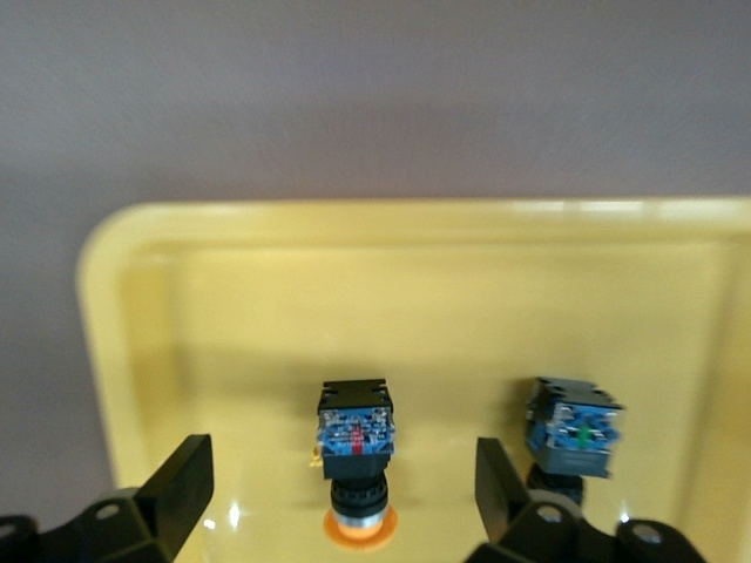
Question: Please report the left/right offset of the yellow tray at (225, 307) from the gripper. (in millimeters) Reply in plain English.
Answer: I need to move sideways to line up with the yellow tray at (225, 307), and the move is 63 millimeters left.

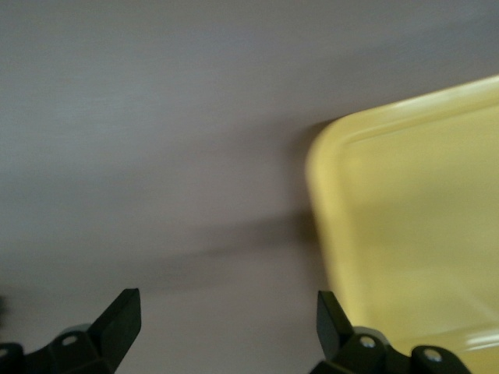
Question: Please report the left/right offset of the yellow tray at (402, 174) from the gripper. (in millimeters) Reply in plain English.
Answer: I need to move sideways to line up with the yellow tray at (402, 174), and the move is 132 millimeters right.

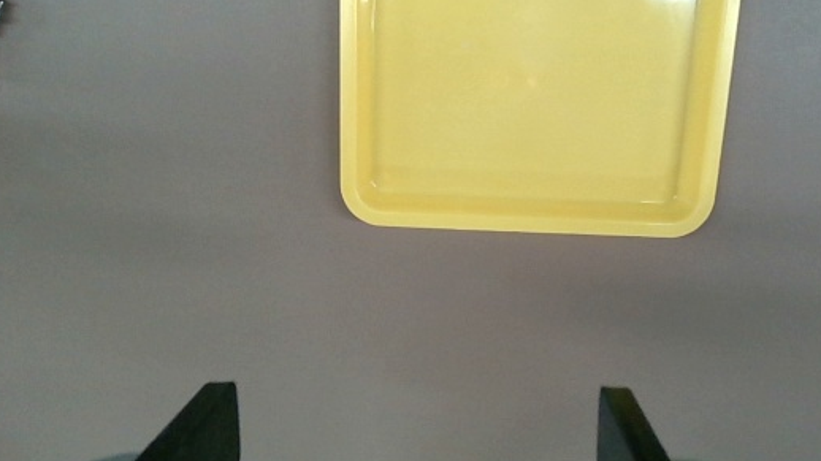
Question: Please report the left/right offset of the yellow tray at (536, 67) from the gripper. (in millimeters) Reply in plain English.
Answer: I need to move sideways to line up with the yellow tray at (536, 67), and the move is 78 millimeters right.

